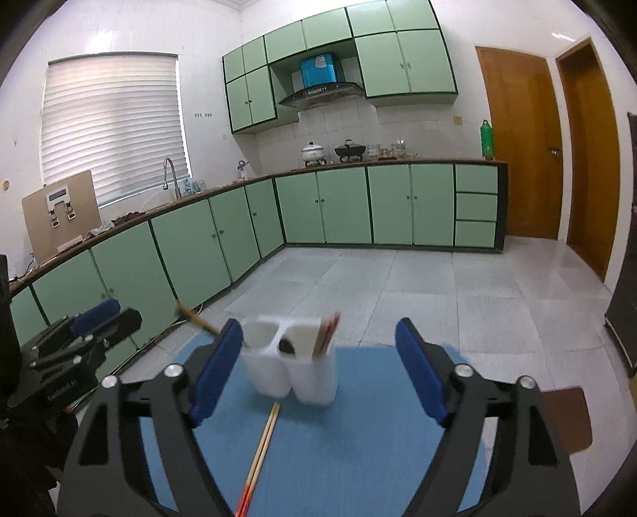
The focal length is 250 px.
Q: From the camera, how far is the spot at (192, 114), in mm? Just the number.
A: 1838
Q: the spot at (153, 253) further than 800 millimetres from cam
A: yes
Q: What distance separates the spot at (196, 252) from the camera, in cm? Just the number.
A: 151.3
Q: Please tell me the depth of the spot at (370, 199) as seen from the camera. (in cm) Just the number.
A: 196.5
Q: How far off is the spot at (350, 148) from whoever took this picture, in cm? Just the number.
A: 202.9
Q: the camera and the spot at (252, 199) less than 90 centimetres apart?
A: no
